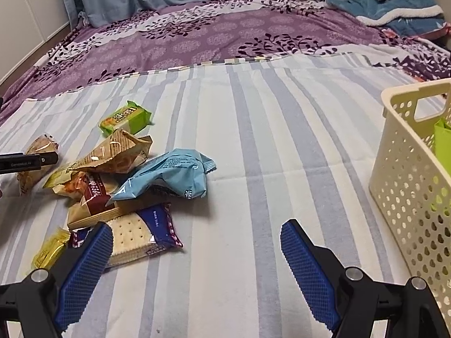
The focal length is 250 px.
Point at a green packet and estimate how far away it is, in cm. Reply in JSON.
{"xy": [131, 118], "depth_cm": 35.8}
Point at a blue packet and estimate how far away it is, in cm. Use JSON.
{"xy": [180, 171], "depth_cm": 22.2}
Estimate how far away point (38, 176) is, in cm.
33.4
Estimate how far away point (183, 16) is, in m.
1.065
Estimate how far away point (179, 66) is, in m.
0.678
